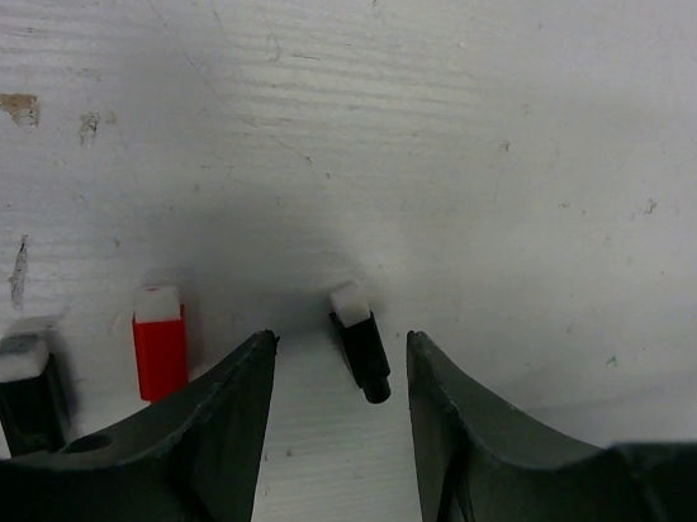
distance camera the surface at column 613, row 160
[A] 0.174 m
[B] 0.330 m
[A] 0.174 m

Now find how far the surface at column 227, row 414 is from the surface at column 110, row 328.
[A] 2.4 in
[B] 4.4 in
[A] 2.4 in

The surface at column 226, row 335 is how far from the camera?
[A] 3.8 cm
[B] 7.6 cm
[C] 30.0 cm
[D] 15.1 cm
[D] 15.1 cm

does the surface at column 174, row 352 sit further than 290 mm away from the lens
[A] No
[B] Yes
[A] No

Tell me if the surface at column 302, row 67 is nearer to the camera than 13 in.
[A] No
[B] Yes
[B] Yes

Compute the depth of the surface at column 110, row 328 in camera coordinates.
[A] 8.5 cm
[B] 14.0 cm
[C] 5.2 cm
[B] 14.0 cm

